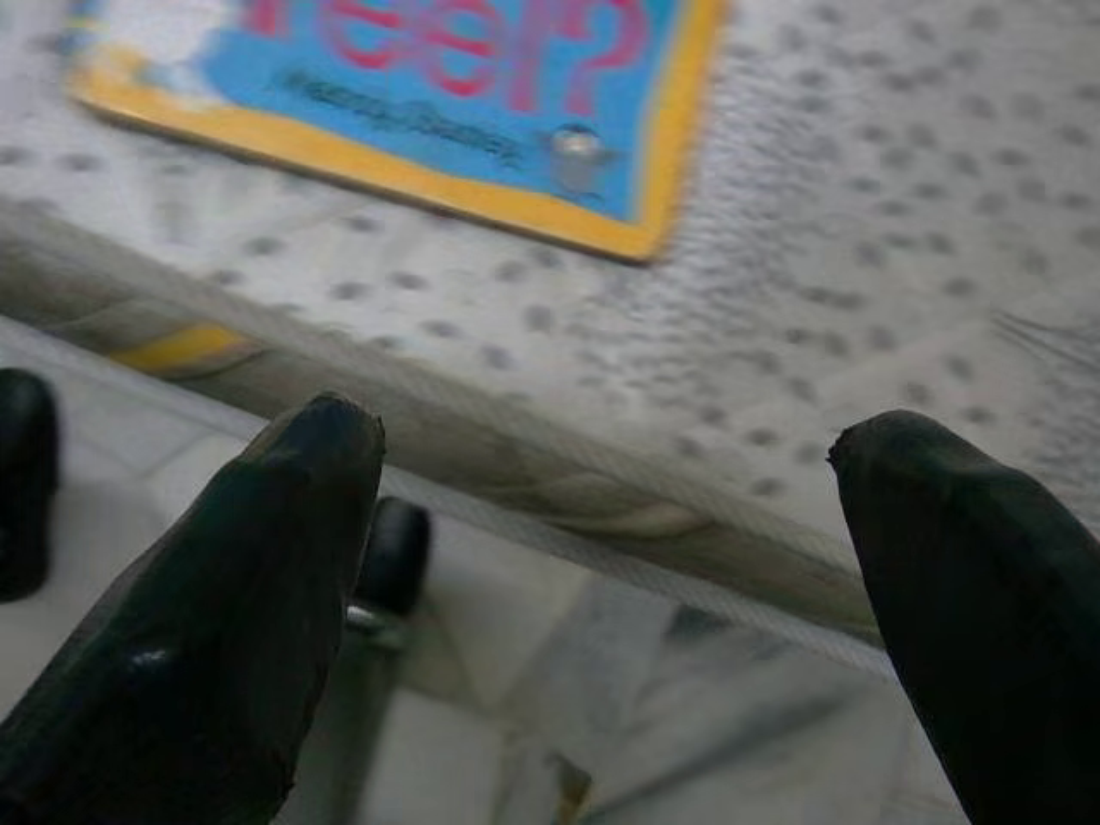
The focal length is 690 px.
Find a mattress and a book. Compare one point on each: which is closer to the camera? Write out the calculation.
Mattress: at (861, 260), depth ≈ 22.6 cm
Book: at (430, 86), depth ≈ 19.9 cm
Compare the depths: 19.9 < 22.6
Closer: book
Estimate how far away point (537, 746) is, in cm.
67.6
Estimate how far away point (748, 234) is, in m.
0.220
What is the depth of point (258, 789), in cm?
6.6
